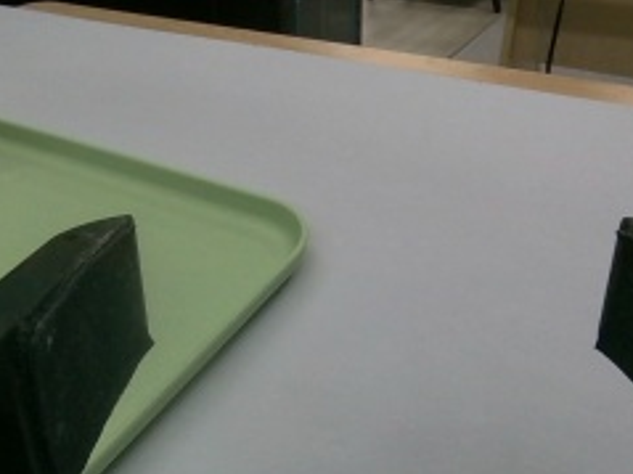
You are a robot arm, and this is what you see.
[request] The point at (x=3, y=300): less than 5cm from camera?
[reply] No.
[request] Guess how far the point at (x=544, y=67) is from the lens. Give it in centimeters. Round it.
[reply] Around 140cm.
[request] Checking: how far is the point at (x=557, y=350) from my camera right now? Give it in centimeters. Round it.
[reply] Around 20cm.
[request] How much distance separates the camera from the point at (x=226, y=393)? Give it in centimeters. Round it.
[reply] Around 20cm.
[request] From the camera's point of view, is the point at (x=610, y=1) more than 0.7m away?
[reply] Yes.
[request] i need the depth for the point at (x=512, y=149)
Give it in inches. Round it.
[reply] Around 13in.
